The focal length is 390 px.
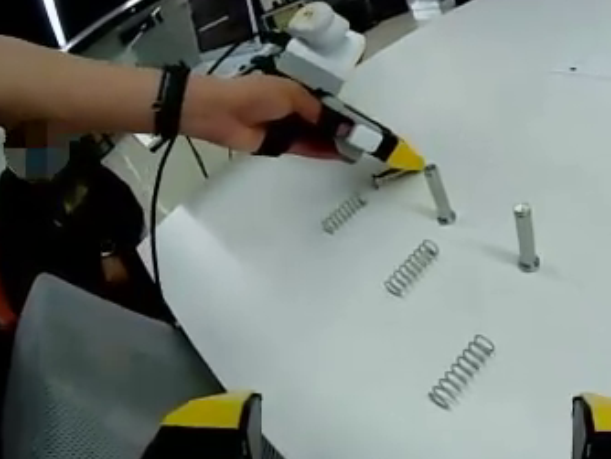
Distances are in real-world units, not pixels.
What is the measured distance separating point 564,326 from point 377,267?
165 millimetres

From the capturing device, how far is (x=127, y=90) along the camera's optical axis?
30.2 cm

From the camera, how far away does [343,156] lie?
0.382m

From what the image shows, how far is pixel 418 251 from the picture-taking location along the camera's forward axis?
1.044 ft

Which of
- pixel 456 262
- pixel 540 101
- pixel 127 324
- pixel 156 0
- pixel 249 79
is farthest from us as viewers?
pixel 156 0

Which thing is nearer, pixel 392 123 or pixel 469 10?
pixel 392 123

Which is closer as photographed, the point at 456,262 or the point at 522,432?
the point at 522,432

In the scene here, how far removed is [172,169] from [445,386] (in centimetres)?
370.5

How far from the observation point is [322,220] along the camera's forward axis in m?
0.416

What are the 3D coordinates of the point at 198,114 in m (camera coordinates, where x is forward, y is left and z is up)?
(0.318, 0.096, 0.097)

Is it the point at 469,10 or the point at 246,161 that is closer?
the point at 246,161

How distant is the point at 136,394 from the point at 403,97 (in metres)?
0.538

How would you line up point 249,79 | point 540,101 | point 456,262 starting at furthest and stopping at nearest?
point 540,101, point 249,79, point 456,262

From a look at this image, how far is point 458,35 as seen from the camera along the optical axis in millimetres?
723

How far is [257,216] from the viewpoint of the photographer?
1.633 feet

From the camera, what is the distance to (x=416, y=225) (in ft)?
1.132

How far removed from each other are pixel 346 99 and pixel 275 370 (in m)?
0.513

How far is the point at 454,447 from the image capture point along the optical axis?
19.0 cm

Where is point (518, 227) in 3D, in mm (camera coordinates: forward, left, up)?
(232, -142, 1)

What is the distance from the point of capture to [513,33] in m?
0.613

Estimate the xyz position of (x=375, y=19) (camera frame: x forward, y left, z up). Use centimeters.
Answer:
(461.1, -79.6, 283.0)

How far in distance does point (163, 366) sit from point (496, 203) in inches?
14.01

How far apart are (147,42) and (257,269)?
618.0 centimetres
